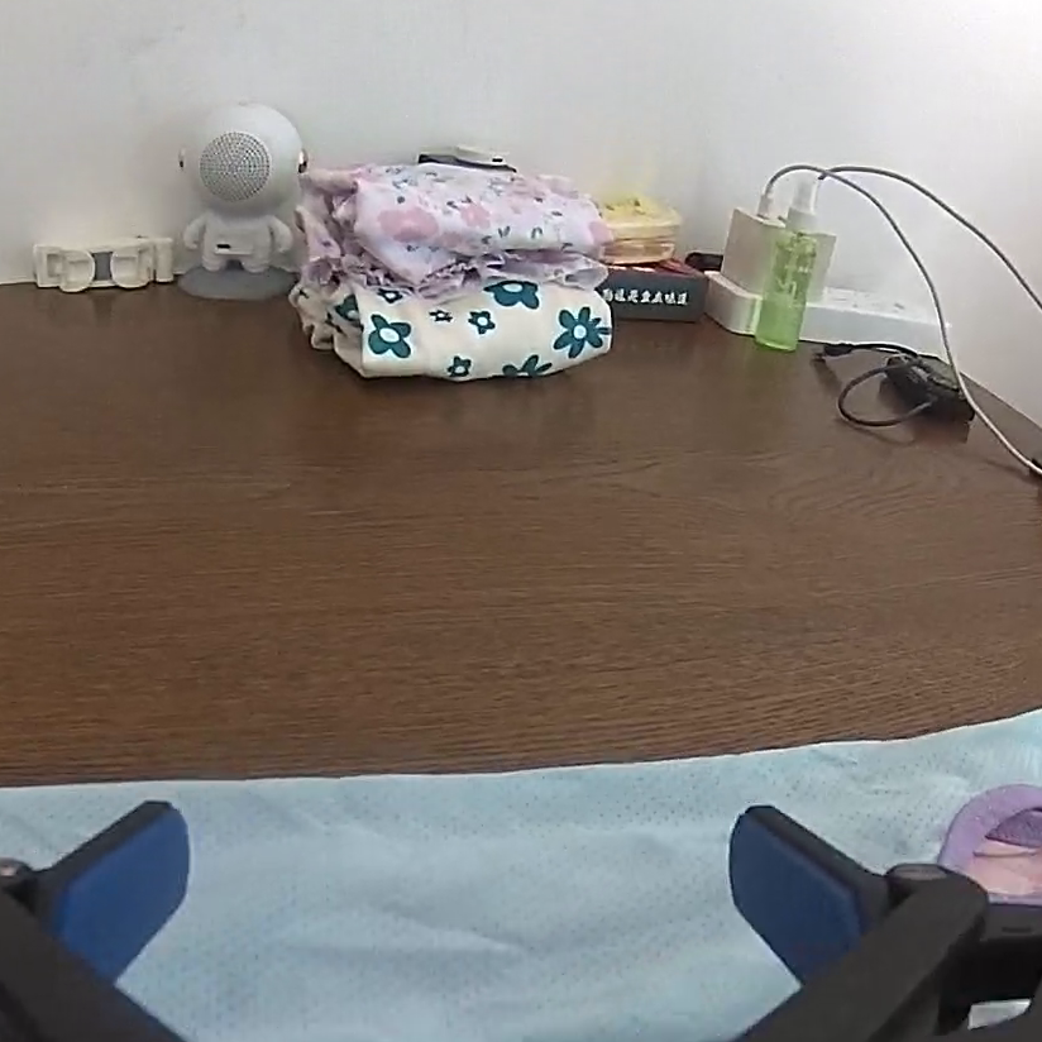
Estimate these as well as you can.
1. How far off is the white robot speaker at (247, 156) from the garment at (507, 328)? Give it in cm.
22.3 centimeters
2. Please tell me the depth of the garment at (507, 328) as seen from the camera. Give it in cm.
49.6 centimeters
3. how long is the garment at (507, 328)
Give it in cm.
17.2 centimeters
